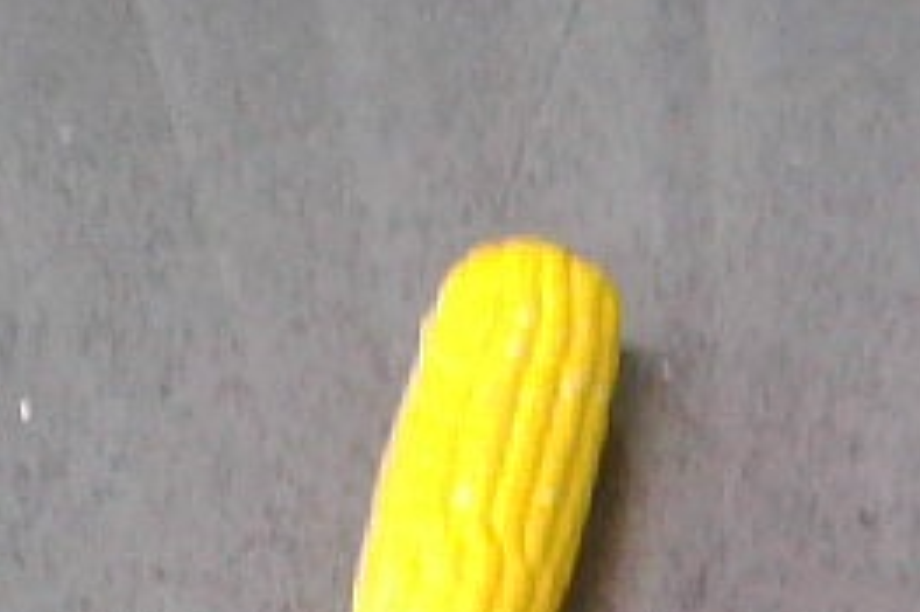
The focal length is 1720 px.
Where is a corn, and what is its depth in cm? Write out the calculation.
Location: (501, 410)
Edges: (370, 535), (564, 583)
Span in the image = √((564 − 370)² + (583 − 535)²) = 200 px
Actual span ≈ 4.4 cm
Depth = focal length × actual span / span in the image = 1720 × 4.4 / 200 = 37.8 cm
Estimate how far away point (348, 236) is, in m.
0.53
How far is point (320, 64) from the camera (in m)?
0.61
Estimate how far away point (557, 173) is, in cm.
55.6
